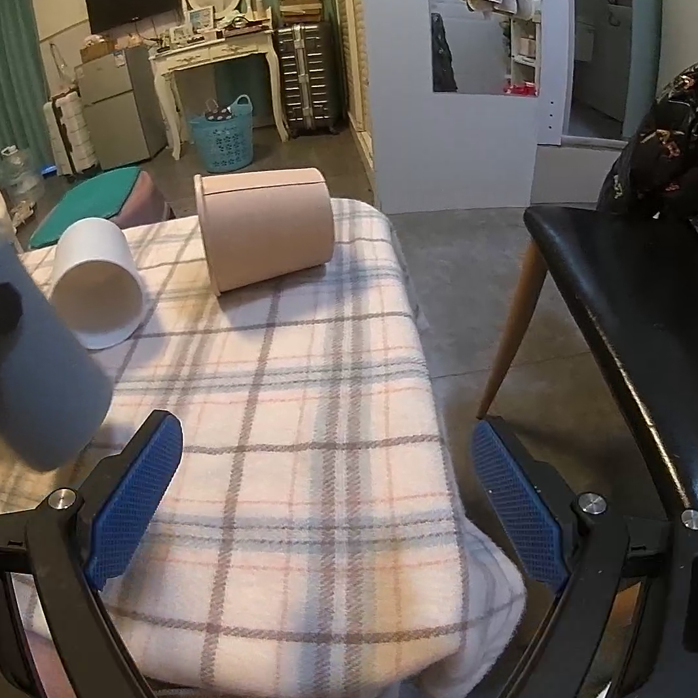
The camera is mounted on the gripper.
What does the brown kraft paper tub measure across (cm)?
8.6
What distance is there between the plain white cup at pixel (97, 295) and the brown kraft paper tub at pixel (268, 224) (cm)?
12.9
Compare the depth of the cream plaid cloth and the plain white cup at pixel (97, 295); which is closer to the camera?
cream plaid cloth
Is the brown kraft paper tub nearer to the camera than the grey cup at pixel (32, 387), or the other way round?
grey cup
